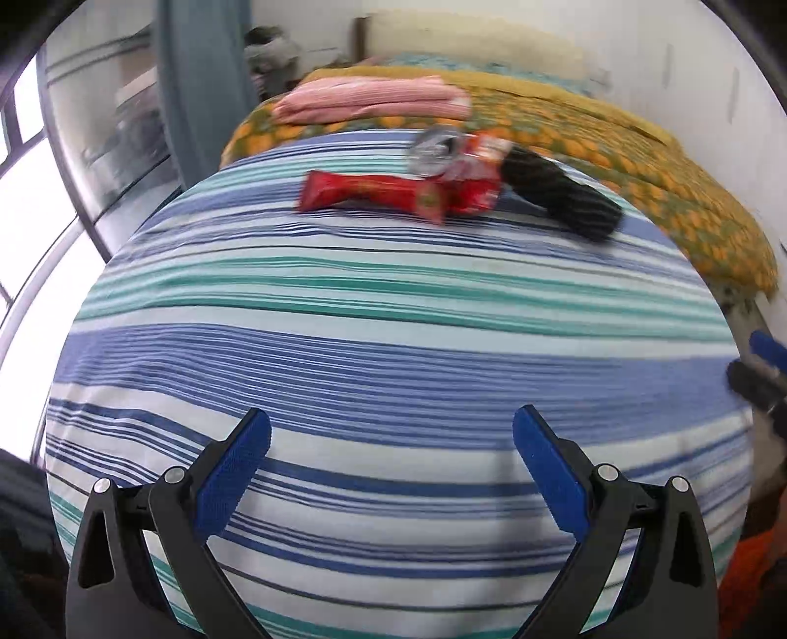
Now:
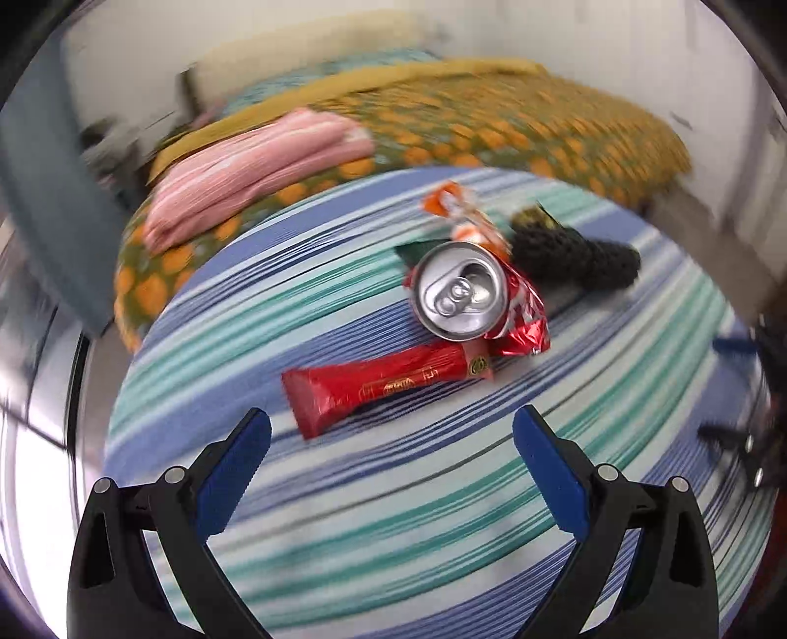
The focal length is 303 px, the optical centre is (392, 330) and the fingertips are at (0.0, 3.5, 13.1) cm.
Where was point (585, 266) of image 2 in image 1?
[556, 188]
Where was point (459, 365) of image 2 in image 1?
[415, 193]
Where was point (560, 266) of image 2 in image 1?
[535, 179]
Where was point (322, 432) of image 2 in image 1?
[312, 211]
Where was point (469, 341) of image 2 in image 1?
[428, 181]
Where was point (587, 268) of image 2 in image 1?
[559, 192]
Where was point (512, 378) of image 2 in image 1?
[455, 230]
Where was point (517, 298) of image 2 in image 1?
[469, 158]
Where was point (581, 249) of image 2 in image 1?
[556, 175]
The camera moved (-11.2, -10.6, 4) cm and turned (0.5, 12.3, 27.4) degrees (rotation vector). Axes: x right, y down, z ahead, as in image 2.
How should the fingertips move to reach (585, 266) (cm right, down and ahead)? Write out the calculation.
In image 1: (556, 188)
Lens distortion: too large to triangulate
Depth ~ 18.3 cm
Right of the camera ~ 14.0 cm
Down from the camera ~ -4.6 cm
Offset = (right, down, depth) - fingertips = (14.0, -4.6, 18.3) - (0.0, 3.5, 13.1) = (14.0, -8.1, 5.2) cm
Would the fingertips close on that exact spot? no
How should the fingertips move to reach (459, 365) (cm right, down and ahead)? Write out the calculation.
In image 1: (415, 193)
Lens distortion: small
With the camera's turn undone = (415, 193) rotated by (-0.5, -12.3, -27.4) degrees = (285, 213)
Parallax in x = 285 - 459 = -174 px
Pixels from centre = 285 - 392 = -107 px
Depth = (focal length * move right - pixels from centre * move ahead) / parallax = (303 * (-11.2) - (-107) * 4) / (-174) = (-3393.6 - (-428)) / (-174) = -2965.6 / (-174) = 17.0 cm
Right of the camera ~ 3.9 cm
Down from the camera ~ 2.1 cm
Offset = (right, down, depth) - fingertips = (3.9, 2.1, 17.0) - (0.0, 3.5, 13.1) = (3.9, -1.4, 3.9) cm
Would the fingertips close on that exact spot? no
